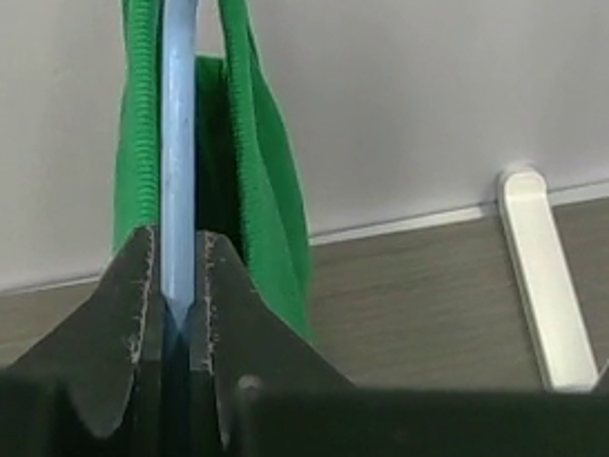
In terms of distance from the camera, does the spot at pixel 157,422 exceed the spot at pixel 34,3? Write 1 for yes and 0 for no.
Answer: 0
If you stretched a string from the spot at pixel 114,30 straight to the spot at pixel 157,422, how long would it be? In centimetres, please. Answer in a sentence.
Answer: The distance of the spot at pixel 114,30 from the spot at pixel 157,422 is about 39.2 cm.
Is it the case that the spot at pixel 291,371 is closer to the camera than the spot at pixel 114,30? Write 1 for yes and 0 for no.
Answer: 1
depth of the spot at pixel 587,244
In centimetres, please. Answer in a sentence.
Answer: From the lens, the spot at pixel 587,244 is about 63.9 cm away.
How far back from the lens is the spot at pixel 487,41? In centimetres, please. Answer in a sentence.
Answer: The estimated depth of the spot at pixel 487,41 from the camera is 50.7 cm.
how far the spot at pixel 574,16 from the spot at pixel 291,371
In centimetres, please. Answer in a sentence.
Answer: The actual distance between the spot at pixel 574,16 and the spot at pixel 291,371 is close to 46.1 cm.
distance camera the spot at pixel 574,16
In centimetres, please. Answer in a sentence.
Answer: Looking through the camera, the spot at pixel 574,16 is about 50.3 cm away.
